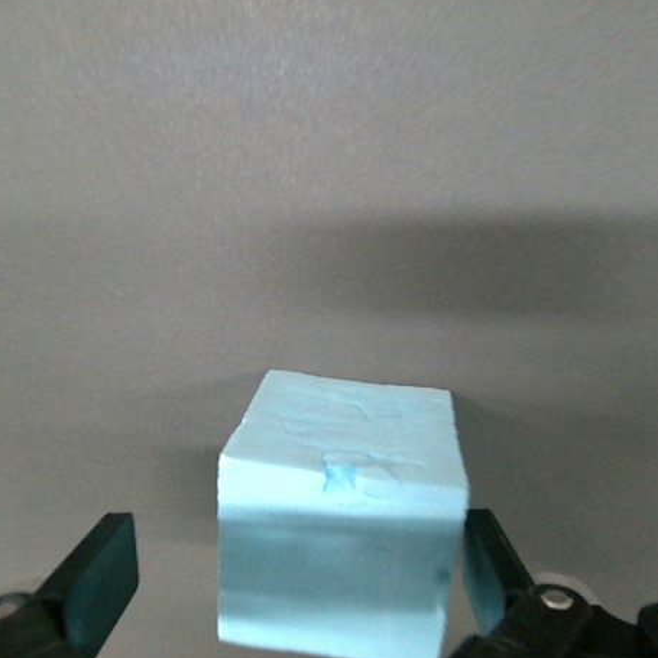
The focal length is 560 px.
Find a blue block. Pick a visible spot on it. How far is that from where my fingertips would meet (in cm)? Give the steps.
Where the fingertips would meet: pixel (301, 547), depth ≈ 16.4 cm
Blue block: pixel (343, 482), depth ≈ 12.4 cm
Ahead = object depth - fingertip depth = 12.4 - 16.4 = -4.0 cm
Right of the fingertips ≈ 1.2 cm
Down from the fingertips ≈ -3.0 cm
Total distance = sqrt(ahead^2 + right^2 + down^2) = sqrt((-4.0)^2 + 1.2^2 + (-3.0)^2) = 5.1 cm
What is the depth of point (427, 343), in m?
0.177
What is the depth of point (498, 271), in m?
0.168
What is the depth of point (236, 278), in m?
0.178
